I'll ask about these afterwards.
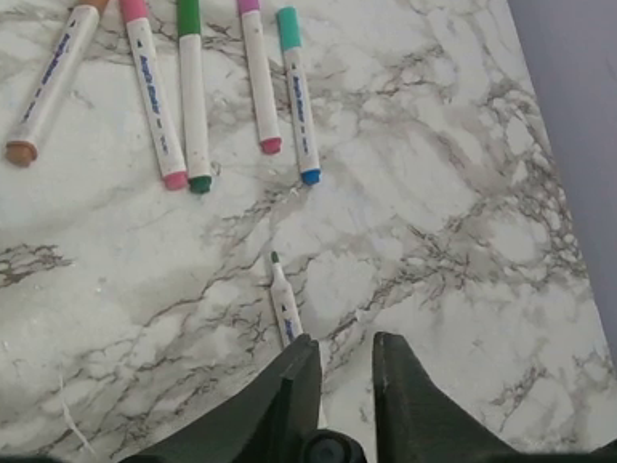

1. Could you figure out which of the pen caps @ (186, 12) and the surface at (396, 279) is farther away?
surface at (396, 279)
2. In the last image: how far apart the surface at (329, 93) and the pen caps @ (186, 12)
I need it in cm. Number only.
11.8
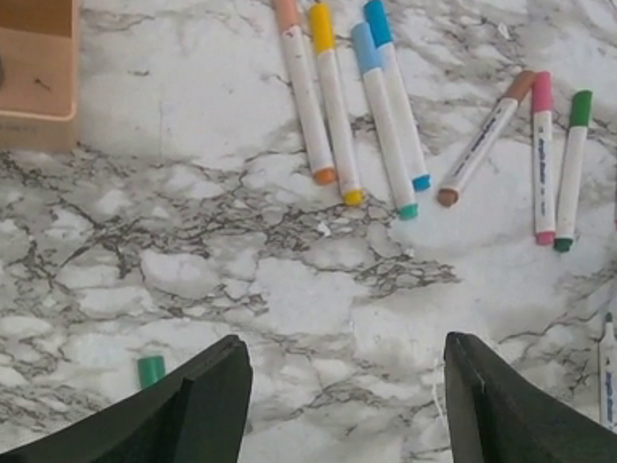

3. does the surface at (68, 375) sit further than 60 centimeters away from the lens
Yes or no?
No.
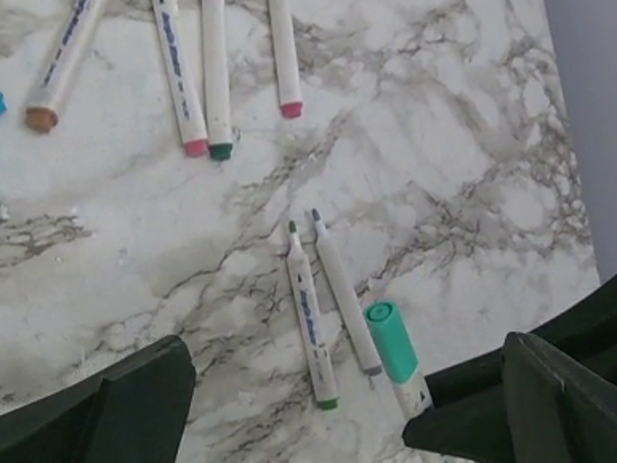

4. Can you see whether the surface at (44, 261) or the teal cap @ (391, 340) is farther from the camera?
surface at (44, 261)
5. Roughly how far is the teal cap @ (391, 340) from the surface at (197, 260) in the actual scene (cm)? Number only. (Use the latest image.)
14.7
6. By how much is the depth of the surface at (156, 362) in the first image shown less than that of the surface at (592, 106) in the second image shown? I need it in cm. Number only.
13.5
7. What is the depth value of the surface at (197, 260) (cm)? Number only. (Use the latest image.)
33.0
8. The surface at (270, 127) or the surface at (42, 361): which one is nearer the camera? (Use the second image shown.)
surface at (42, 361)
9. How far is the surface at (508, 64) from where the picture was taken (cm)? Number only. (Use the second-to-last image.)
43.2
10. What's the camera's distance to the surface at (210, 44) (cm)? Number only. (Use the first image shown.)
39.3
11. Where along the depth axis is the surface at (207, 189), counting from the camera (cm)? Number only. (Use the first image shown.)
35.3
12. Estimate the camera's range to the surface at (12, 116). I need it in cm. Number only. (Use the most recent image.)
28.1
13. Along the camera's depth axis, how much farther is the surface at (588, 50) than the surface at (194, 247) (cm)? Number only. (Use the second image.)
12.7
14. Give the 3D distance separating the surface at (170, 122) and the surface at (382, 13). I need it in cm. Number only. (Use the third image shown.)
21.3
